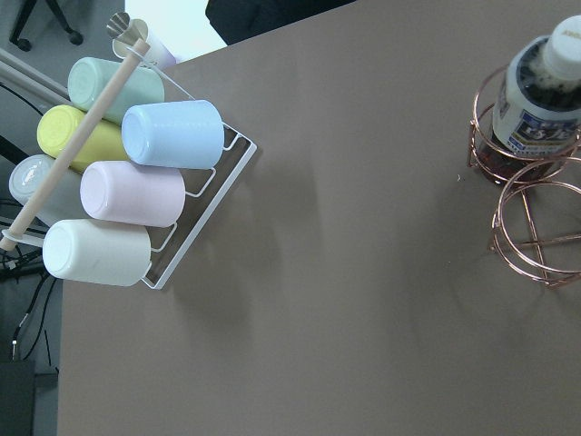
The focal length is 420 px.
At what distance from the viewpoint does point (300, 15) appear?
59.8 cm

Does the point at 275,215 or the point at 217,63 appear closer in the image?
the point at 275,215

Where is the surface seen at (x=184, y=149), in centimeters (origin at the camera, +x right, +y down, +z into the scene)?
(-10.6, -7.1, 42.2)

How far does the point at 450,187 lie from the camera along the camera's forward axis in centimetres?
44.7

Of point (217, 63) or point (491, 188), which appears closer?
point (491, 188)

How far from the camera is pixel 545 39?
264 millimetres

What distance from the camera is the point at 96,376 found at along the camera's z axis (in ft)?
1.820

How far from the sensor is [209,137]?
43.4 centimetres

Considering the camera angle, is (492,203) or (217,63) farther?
(217,63)

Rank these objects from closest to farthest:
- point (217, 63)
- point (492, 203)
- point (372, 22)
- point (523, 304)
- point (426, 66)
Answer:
point (523, 304)
point (492, 203)
point (426, 66)
point (372, 22)
point (217, 63)

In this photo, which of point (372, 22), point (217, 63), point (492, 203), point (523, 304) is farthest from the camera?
point (217, 63)

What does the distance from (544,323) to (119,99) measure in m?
0.493

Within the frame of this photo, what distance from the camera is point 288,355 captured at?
0.471 m

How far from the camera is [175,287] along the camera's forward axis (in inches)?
21.34

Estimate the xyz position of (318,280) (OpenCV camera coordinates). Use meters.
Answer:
(0.031, 0.067, 0.477)

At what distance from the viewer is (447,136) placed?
18.12 inches

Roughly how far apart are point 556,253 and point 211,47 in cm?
61.1

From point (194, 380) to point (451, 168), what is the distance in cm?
38.2

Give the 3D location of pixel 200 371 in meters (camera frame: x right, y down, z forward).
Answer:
(-0.109, 0.180, 0.505)

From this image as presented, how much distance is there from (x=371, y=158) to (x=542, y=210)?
0.180 m

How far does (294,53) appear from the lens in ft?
1.813

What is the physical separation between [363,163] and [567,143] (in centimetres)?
21.9

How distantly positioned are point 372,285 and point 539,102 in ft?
0.816
